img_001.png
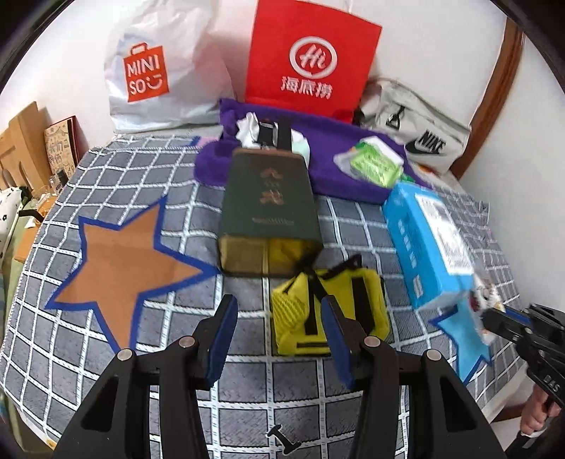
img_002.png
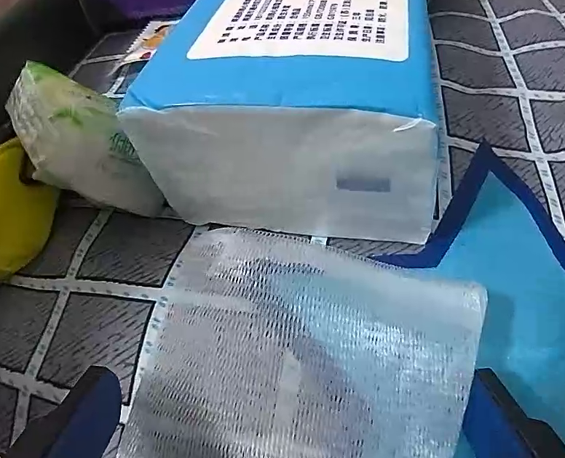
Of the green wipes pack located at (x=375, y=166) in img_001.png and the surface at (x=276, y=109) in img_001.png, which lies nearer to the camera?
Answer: green wipes pack located at (x=375, y=166) in img_001.png
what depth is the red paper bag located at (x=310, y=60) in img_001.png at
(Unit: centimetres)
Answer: 28
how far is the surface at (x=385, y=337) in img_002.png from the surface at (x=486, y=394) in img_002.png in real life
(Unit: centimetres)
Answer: 3
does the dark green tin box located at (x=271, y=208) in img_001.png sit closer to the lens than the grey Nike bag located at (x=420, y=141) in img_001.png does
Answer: yes
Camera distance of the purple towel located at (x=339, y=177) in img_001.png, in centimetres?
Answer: 26
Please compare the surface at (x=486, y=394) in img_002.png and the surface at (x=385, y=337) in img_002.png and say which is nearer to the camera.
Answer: surface at (x=486, y=394) in img_002.png
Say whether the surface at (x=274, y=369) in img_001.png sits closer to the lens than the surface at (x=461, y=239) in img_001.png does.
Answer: yes
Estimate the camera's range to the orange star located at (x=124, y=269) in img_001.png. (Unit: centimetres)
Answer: 17
